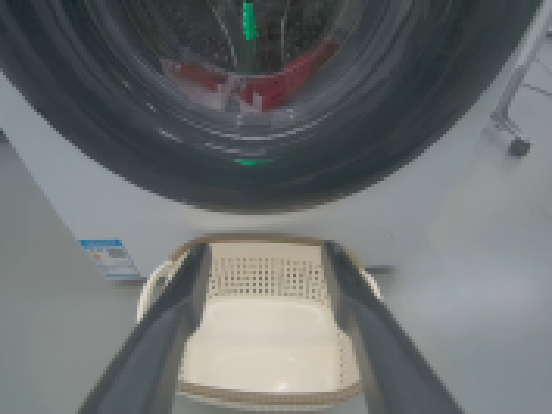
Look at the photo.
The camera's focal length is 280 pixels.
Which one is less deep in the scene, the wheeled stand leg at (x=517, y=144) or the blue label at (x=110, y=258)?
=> blue label
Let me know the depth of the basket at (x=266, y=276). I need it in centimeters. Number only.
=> 44.5
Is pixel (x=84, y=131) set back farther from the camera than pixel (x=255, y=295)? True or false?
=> false
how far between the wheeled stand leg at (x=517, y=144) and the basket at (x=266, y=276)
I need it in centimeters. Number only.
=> 98.8
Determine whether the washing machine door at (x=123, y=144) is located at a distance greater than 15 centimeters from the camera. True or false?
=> true
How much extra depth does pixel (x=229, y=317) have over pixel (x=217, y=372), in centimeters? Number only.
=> 6.2
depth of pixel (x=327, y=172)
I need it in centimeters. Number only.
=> 32.9
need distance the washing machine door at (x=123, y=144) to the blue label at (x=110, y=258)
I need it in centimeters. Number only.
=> 24.7
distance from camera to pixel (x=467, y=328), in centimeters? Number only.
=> 54.7
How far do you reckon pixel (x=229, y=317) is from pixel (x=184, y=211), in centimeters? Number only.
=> 20.3
